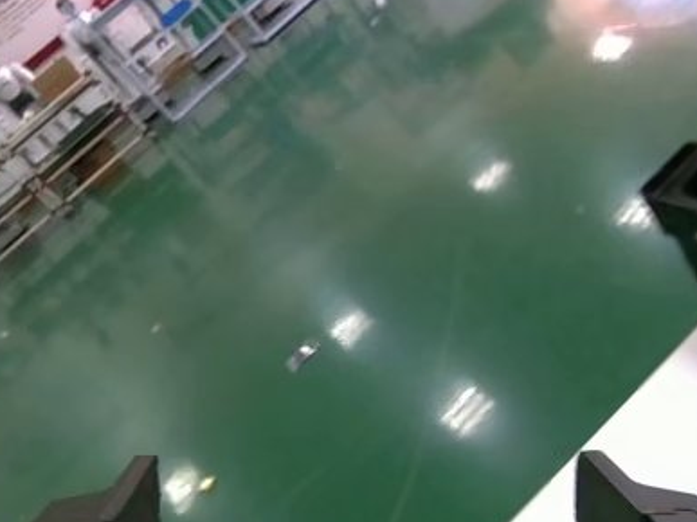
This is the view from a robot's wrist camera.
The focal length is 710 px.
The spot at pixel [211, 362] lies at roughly 297.2 centimeters from the camera.
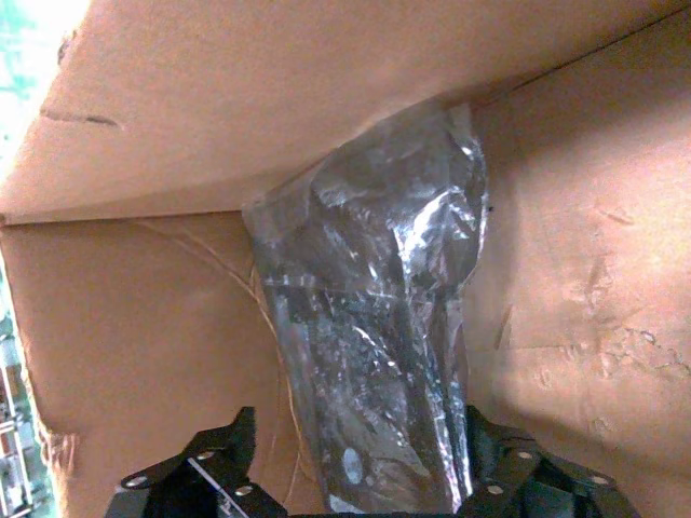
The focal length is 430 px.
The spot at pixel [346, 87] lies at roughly 14.7 centimeters from the camera.
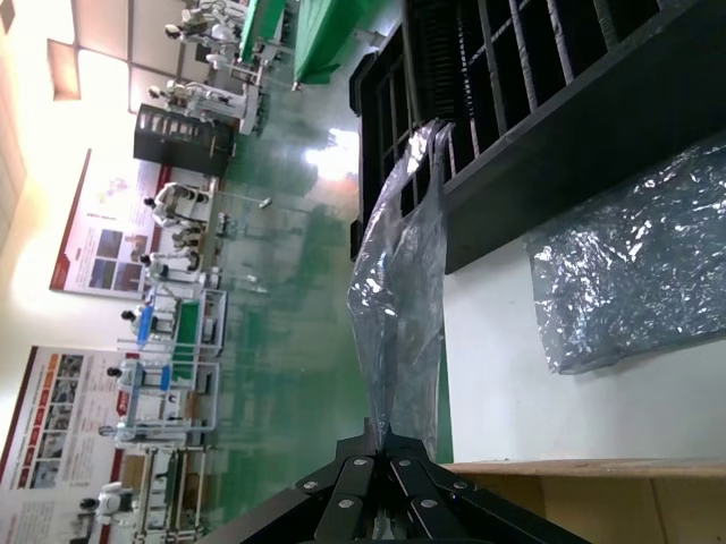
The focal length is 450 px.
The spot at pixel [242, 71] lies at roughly 607.7 centimeters from the camera.
